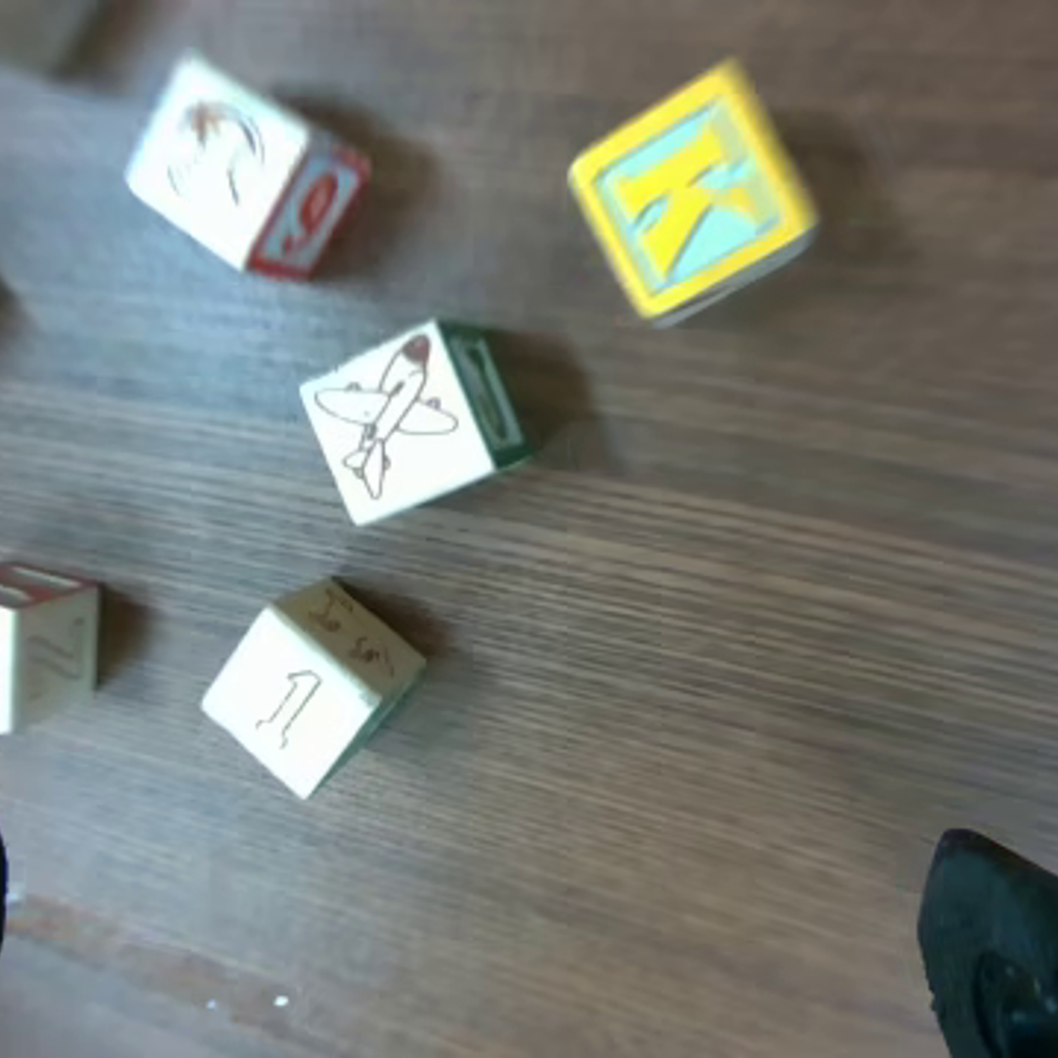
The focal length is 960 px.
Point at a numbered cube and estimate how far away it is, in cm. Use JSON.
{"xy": [242, 174], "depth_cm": 18.1}
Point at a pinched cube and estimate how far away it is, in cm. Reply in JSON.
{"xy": [318, 674], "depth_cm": 19.3}
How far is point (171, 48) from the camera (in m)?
0.213
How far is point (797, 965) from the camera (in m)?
0.203
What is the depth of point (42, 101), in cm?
22.5
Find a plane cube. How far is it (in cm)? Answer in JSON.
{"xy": [409, 409], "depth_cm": 17.7}
